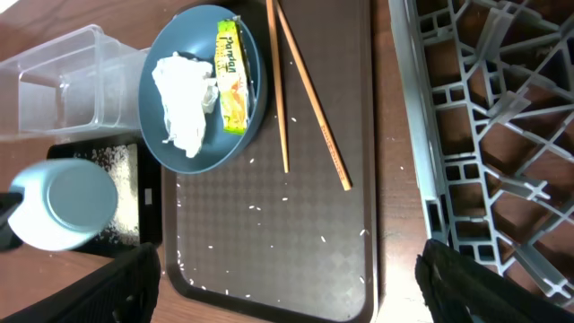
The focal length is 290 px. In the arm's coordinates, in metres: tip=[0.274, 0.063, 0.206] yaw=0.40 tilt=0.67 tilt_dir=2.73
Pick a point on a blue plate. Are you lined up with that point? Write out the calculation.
Blue plate: pixel (188, 35)
Spot straight below the gripper: (390, 204)
Offset right in the picture ≈ -0.246 m
Offset up in the picture ≈ 0.211 m
Picture right, in the arm's axes = (cos(yaw), sin(yaw)) = (cos(0.40), sin(0.40)) = (0.921, 0.389)
Picture up, in the arm's axes = (-sin(yaw), cos(yaw)) = (-0.389, 0.921)
Move = offset right × picture right + offset up × picture up = -0.246 × (0.921, 0.389) + 0.211 × (-0.389, 0.921) = (-0.309, 0.099) m
New position = tip + move = (0.274, 0.063) + (-0.309, 0.099) = (-0.035, 0.162) m
Length of the move = √((-0.309)² + 0.099²) = 0.324 m
Lined up (within 0.02 m)? 0.324 ≥ 0.02, so no
